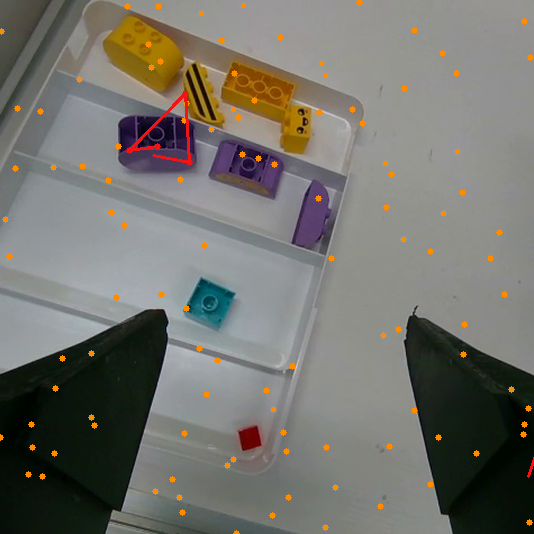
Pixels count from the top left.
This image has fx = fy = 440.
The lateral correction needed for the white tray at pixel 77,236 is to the left.
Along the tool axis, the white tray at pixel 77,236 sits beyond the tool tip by 17.2 centimeters.
